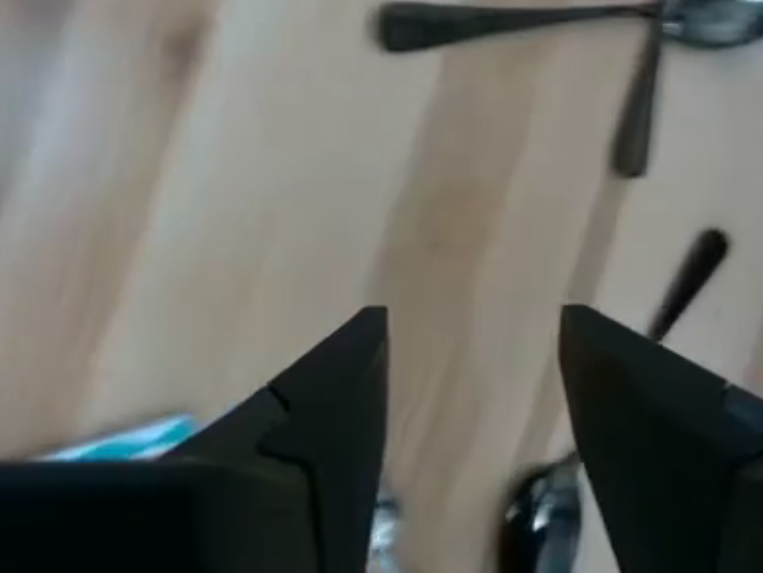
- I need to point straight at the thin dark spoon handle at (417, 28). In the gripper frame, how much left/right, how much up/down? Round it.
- 1 centimetre to the left, 4 centimetres up
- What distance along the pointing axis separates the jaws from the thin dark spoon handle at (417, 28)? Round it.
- 17 centimetres
